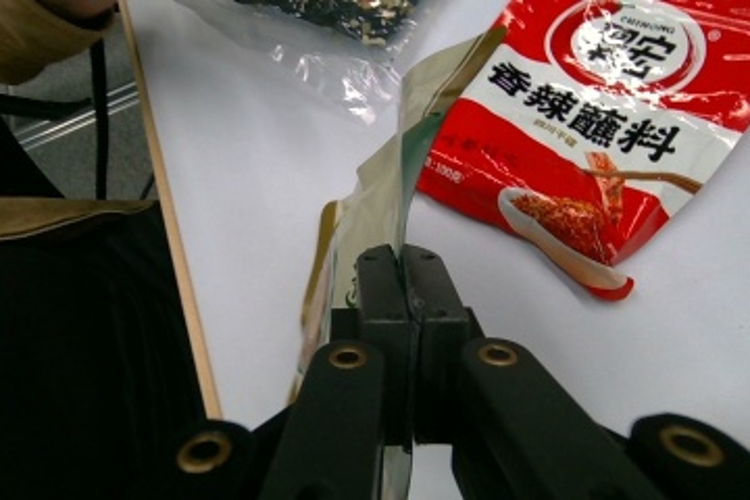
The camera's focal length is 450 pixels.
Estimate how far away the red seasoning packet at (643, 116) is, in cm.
25.8
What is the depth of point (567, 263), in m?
0.226
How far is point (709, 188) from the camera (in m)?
0.239
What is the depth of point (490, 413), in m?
0.060
